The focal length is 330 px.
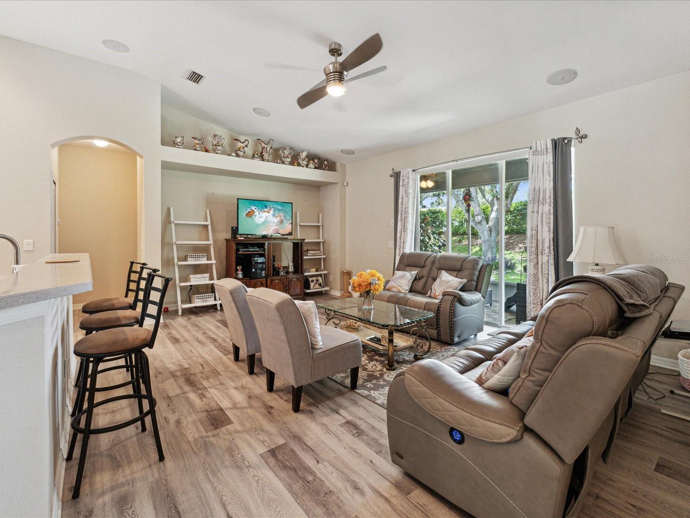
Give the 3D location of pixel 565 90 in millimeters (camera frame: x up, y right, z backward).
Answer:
(1834, 2392, -3533)

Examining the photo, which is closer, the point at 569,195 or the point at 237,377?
the point at 237,377

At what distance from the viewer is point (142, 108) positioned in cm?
450

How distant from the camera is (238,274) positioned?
5.87m

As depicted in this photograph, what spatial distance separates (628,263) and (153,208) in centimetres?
596

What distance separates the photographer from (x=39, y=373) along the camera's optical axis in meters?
1.16

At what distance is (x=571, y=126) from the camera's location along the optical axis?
12.4ft

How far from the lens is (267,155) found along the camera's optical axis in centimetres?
611

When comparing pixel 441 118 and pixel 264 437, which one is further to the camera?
pixel 441 118

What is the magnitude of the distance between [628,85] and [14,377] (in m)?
5.13

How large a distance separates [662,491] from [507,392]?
108 cm

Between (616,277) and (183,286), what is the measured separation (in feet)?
19.4

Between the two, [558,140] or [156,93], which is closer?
[558,140]

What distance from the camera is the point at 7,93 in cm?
363

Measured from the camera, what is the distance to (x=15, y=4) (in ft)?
10.1

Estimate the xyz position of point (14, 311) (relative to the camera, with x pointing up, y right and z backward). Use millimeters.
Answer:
(-175, -1097, -1078)

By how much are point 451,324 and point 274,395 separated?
2.15m

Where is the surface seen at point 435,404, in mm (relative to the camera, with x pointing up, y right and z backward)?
(-657, 411, -1473)

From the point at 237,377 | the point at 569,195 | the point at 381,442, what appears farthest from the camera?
the point at 569,195

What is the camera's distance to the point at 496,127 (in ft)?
14.7

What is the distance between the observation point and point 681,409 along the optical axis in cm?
246

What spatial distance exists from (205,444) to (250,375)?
100 centimetres

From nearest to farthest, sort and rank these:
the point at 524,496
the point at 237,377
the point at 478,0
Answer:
the point at 524,496 → the point at 478,0 → the point at 237,377
